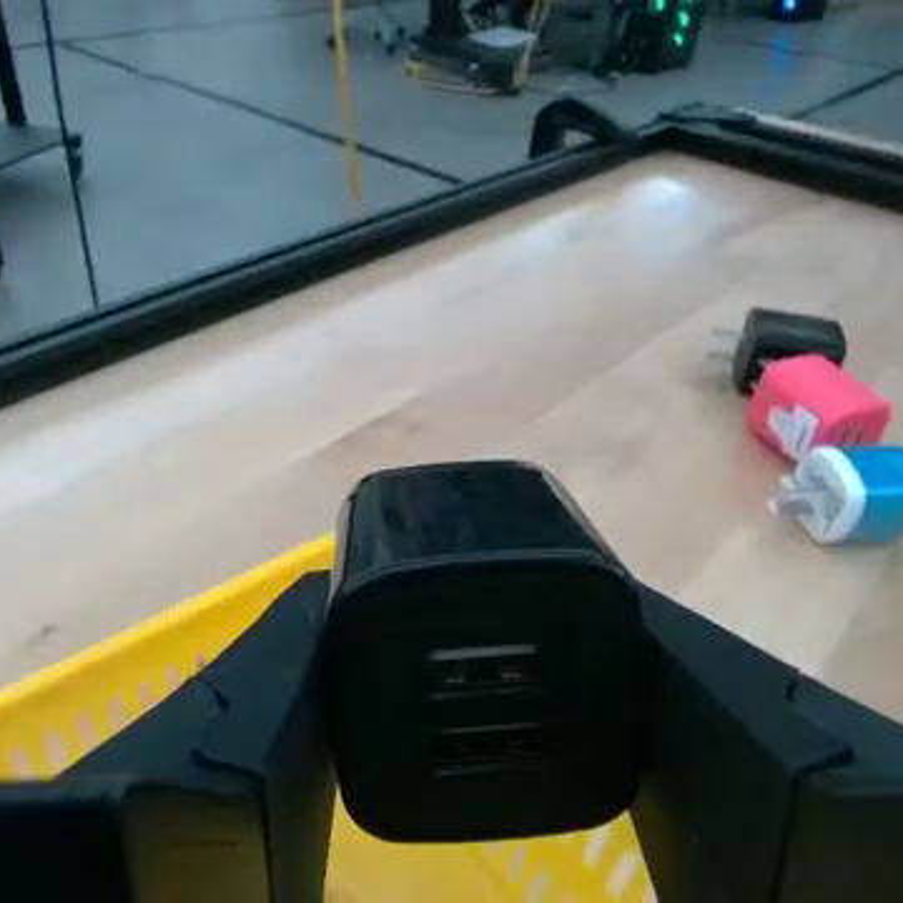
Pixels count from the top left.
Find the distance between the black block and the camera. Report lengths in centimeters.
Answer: 8.2 centimeters.
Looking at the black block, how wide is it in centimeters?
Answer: 3.3 centimeters.
